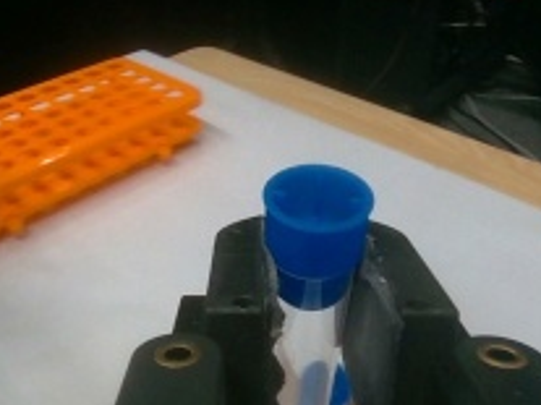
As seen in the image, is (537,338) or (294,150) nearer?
(537,338)

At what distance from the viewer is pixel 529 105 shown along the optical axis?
196.9 centimetres

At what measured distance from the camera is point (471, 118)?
189.8 centimetres

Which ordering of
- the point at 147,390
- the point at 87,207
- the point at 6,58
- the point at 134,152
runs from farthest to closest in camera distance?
the point at 6,58
the point at 134,152
the point at 87,207
the point at 147,390

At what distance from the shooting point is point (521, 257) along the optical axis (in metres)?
0.38

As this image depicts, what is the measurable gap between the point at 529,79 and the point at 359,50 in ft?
2.69

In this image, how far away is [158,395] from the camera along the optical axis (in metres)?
0.06

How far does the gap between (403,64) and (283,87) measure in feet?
3.65

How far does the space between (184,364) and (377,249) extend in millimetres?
34

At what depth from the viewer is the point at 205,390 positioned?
6.0 centimetres

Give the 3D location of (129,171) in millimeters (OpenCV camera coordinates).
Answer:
(-118, -26, 473)

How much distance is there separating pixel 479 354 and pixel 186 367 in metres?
0.03

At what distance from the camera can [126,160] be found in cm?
45.1

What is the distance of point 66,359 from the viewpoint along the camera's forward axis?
31.1 cm

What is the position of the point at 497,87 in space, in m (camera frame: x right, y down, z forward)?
(0.809, -0.408, 2.081)

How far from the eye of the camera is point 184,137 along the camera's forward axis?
48.7cm

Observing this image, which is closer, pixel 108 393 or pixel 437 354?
pixel 437 354

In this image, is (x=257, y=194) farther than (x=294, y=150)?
No

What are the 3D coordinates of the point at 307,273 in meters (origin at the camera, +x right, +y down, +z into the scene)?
(0.005, 0.010, 0.079)

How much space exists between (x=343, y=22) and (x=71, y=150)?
1375 mm

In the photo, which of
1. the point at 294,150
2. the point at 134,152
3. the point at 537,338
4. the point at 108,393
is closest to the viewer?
the point at 108,393

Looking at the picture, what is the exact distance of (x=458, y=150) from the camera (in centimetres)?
53.2

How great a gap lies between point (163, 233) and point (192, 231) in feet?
0.07
